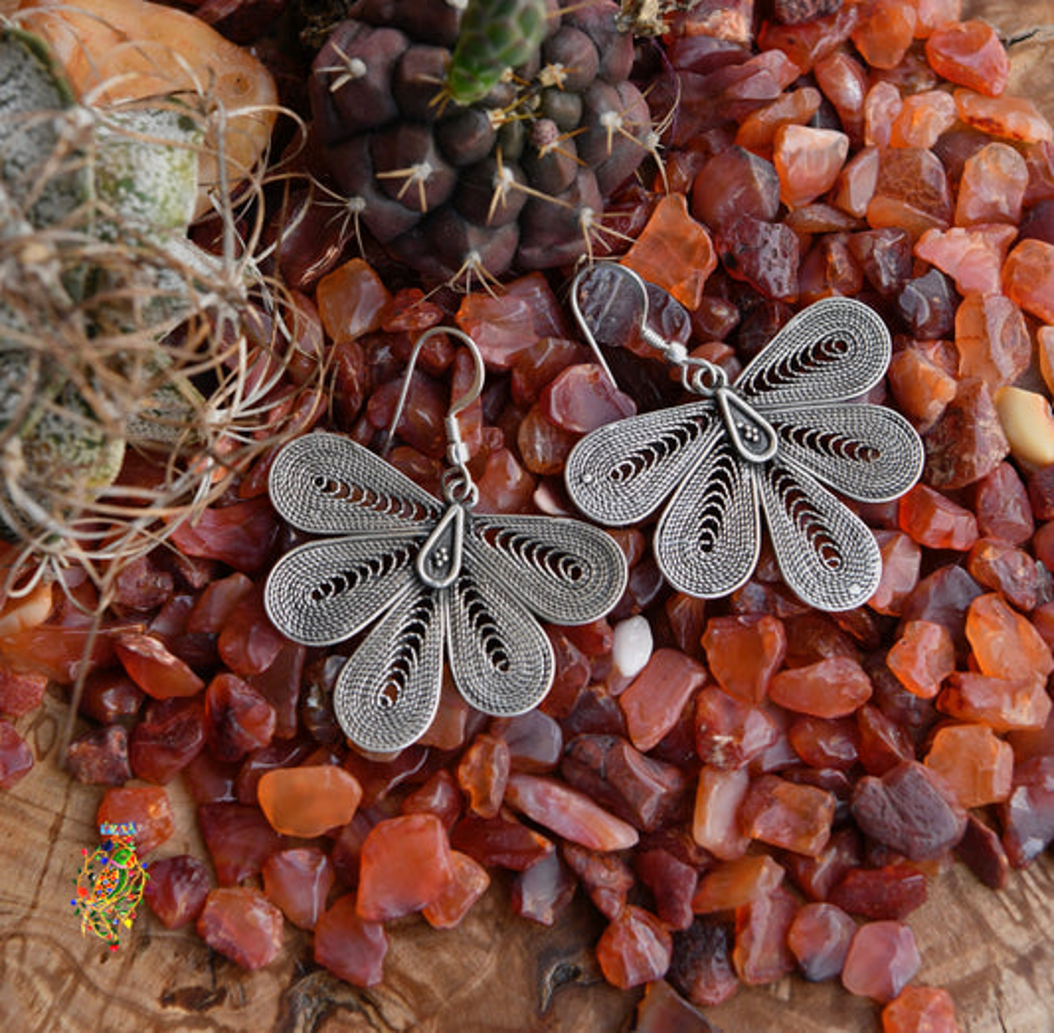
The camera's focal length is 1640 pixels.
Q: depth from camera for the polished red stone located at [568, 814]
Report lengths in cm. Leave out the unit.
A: 17.4
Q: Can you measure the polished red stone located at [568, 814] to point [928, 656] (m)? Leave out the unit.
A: 0.043
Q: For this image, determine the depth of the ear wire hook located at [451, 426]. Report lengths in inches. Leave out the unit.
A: 7.2
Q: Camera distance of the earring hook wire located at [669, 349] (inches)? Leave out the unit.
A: 7.4
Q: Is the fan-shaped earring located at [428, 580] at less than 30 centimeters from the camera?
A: yes
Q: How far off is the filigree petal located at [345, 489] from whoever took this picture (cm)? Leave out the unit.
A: 18.4
